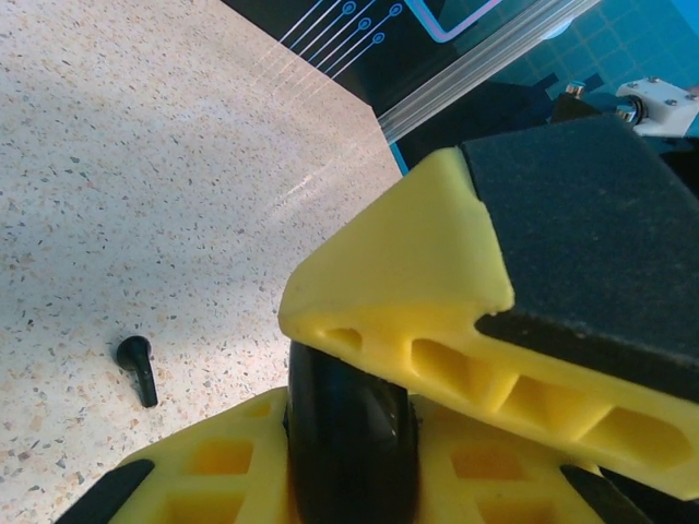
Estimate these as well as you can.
The actual distance between the case at (350,448) and the spot at (268,19) is close to 52.9 centimeters.
Along the camera's viewing axis, the case at (350,448) is 6.4 centimeters out.
Straight-line distance, the spot at (52,126) to the spot at (320,170): 26.0 centimeters.
